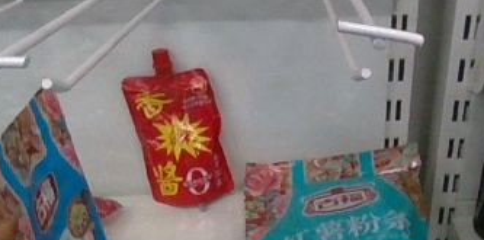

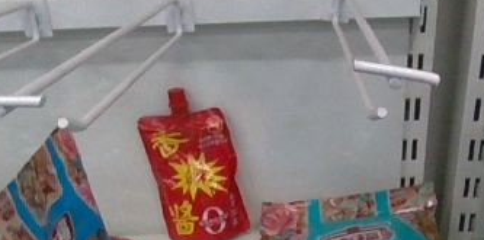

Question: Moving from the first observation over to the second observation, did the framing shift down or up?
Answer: up

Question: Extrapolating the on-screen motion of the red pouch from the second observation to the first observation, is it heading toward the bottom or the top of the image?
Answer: the top

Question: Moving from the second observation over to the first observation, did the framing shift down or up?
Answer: down

